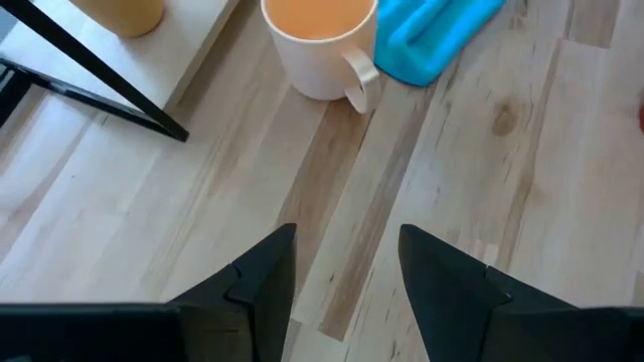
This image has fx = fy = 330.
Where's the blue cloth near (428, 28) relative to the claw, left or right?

right

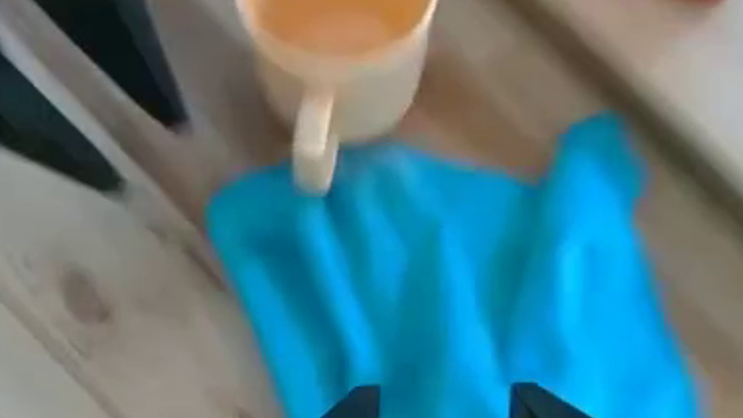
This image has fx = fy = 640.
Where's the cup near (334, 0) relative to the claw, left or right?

left

